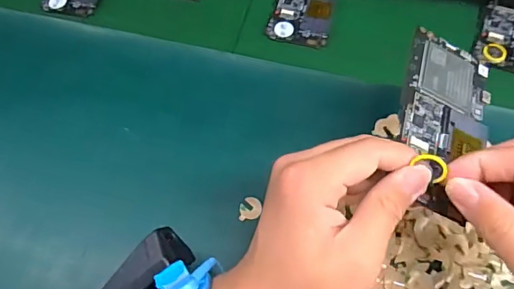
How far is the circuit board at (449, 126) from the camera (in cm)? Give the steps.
Endpoints: (460, 49), (424, 207)
Actual size ~ 10.7 cm
Size in pixels = sqrt((460 - 424)**2 + (207 - 49)**2) = 162 px
Focal length ~ 440 px
Distance from the camera = focal length * actual size / size in pixels = 440 * 10.7 / 162 = 29.1 cm
